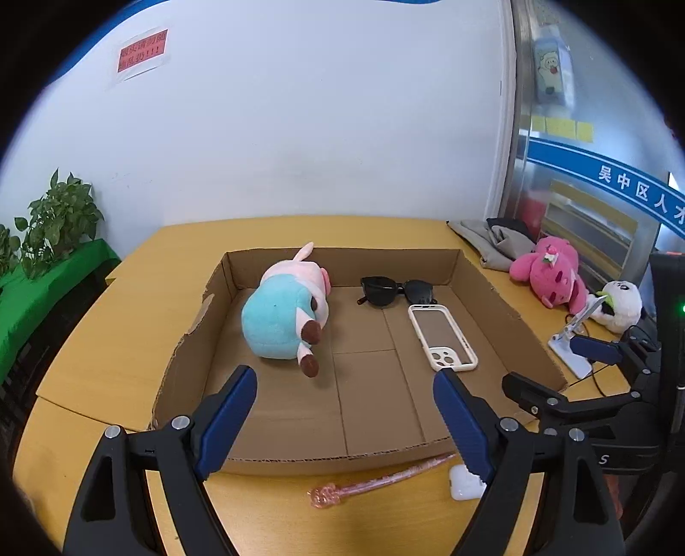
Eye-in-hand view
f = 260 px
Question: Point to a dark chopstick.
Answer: I don't see a dark chopstick.

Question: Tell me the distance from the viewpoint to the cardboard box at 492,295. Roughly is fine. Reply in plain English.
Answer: The camera is separated from the cardboard box at 492,295 by 375 millimeters.

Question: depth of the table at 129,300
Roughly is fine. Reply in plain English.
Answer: The photo places the table at 129,300 at a depth of 421 millimeters.

